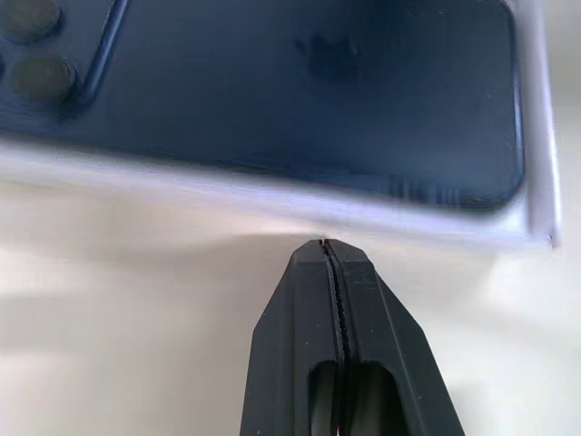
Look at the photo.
Give me the depth of pixel (141, 14). Report lengths in cm. Tell me briefly.
Approximately 9.5 centimeters.
How far does the camera sit from pixel (24, 84)? Report lengths in cm. Tell me briefly.
8.7 centimeters from the camera.
How far off is pixel (470, 143) from whoever took this picture? Report lengths in cm. Tell me briefly.
Somewhere near 9.6 centimeters.
